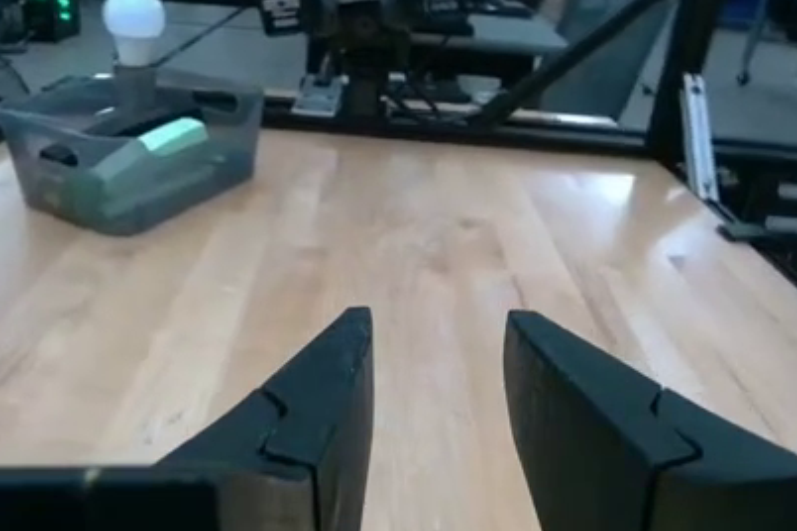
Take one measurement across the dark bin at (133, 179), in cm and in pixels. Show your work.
True span: about 20.2 cm
Opposite edges: (15, 165), (258, 141)
Span in pixels = sqrt((258 - 15)^2 + (165 - 141)^2) = 244 px
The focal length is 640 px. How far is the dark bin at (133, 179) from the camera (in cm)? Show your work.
Depth = focal length * true span / span in pixels = 640 * 20.2 / 244 = 53.0 cm
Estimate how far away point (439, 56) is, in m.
1.019
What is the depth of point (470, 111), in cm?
76.0
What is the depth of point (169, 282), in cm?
43.8
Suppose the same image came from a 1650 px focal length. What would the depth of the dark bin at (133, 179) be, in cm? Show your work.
Depth = focal length * true span / span in pixels = 1650 * 20.2 / 244 = 136.6 cm
